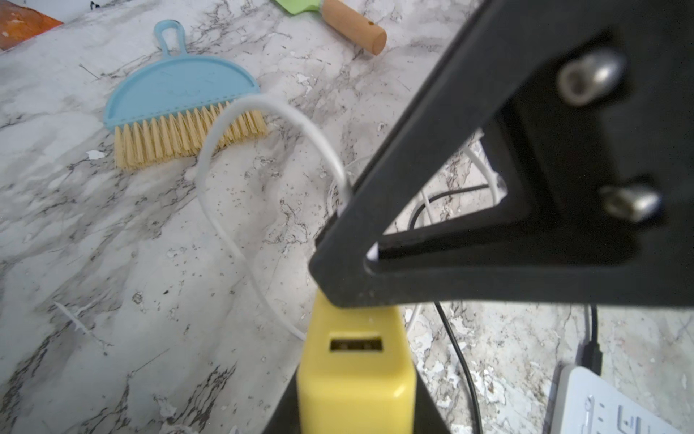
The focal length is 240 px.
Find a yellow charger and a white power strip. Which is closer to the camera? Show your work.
Yellow charger: pixel (355, 375), depth ≈ 5.3 cm
White power strip: pixel (591, 409), depth ≈ 15.9 cm
Depths: 5.3 < 15.9
Closer: yellow charger
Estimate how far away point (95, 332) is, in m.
0.148
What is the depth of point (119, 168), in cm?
18.8
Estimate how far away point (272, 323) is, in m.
0.161
